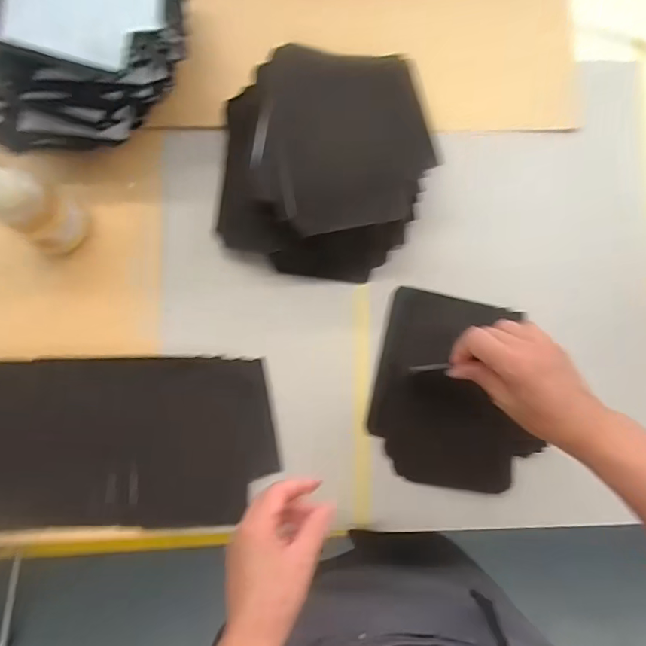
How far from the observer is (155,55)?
45.6 cm

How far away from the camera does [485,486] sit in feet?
1.687

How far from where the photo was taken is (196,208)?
0.526m

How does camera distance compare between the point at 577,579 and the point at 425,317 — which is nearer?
the point at 425,317

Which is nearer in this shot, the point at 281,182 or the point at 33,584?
the point at 281,182

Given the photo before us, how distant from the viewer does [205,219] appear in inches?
20.78

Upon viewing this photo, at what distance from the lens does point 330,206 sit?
48.6cm

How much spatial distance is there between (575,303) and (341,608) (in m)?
0.503

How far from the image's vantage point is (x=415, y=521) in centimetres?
50.5

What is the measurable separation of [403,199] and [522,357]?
205 millimetres

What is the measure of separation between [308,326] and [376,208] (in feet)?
0.476

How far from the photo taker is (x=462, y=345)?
1.410 ft

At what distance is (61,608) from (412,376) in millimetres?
1323

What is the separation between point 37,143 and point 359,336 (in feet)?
1.376

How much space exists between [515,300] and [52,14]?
0.676 metres

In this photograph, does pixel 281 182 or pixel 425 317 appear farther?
pixel 425 317

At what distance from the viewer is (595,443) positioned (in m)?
0.375

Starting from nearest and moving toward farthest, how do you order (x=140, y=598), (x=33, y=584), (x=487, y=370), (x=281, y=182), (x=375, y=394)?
(x=487, y=370) < (x=281, y=182) < (x=375, y=394) < (x=33, y=584) < (x=140, y=598)

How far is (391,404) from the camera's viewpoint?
0.526 m

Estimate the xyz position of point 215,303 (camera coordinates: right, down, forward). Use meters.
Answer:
(-0.119, -0.022, 0.527)

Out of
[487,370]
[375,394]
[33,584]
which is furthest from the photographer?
[33,584]

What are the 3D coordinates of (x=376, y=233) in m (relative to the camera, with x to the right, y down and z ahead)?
(0.059, -0.099, 0.527)

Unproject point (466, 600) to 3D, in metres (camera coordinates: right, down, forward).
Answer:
(0.133, 0.258, 0.444)
